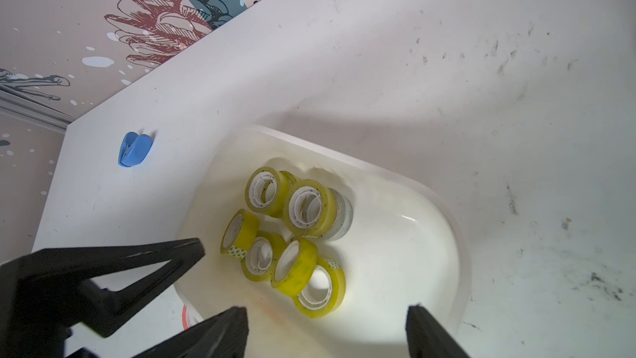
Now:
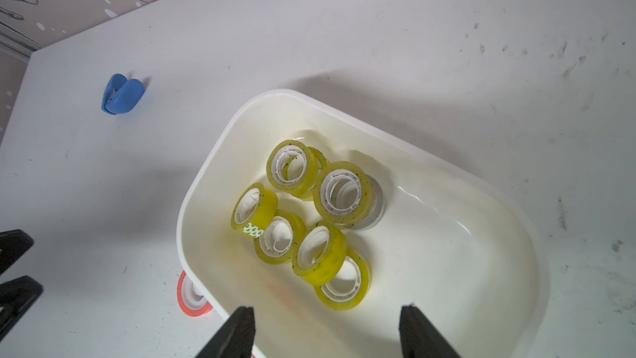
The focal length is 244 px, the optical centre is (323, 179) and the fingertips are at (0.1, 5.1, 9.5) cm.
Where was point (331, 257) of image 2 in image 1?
[301, 267]
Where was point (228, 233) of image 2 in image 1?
[220, 259]
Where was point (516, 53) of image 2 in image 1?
[454, 58]
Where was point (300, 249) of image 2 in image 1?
[278, 264]
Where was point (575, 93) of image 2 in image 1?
[511, 85]
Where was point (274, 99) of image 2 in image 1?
[243, 134]
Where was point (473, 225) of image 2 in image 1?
[427, 222]
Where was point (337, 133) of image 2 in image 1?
[300, 155]
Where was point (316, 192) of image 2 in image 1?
[286, 209]
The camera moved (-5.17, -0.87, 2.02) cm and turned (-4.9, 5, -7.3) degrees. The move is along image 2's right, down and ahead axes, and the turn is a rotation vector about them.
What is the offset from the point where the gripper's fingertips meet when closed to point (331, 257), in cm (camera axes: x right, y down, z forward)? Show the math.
Same point in image 1: (301, 267)
Lens distortion: small
Without the rotation = (301, 267) rotated by (4.9, -5, 7.3) degrees = (271, 240)
Disparity in x = 271 - 331 = -60 px
Pixels from centre = 271 - 323 = -52 px
Depth = (focal length * move right - pixels from centre * move ahead) / disparity = (244 * (-5.17) - (-52) * 2.02) / (-60) = (-1261.48 - (-105.04)) / (-60) = -1156.44 / (-60) = 19.3 cm
Right of the camera: about 0.6 cm
Down from the camera: about 5.8 cm
Offset = (right, down, depth) - fingertips = (0.6, 5.8, 19.3) - (0.1, 5.1, 9.5) = (0.5, 0.7, 9.8) cm
Between the fingers? no
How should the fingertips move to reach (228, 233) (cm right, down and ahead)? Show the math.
Same point in image 1: (220, 259)
Lens distortion: small
Without the rotation = (220, 259) rotated by (4.9, -5, 7.3) degrees = (188, 224)
Disparity in x = 188 - 228 = -40 px
Pixels from centre = 188 - 323 = -135 px
Depth = (focal length * move right - pixels from centre * move ahead) / disparity = (244 * (-5.17) - (-135) * 2.02) / (-40) = (-1261.48 - (-272.7)) / (-40) = -988.78 / (-40) = 24.7 cm
Right of the camera: about -9.7 cm
Down from the camera: about 5.2 cm
Offset = (right, down, depth) - fingertips = (-9.7, 5.2, 24.7) - (0.1, 5.1, 9.5) = (-9.8, 0.1, 15.2) cm
Between the fingers? no
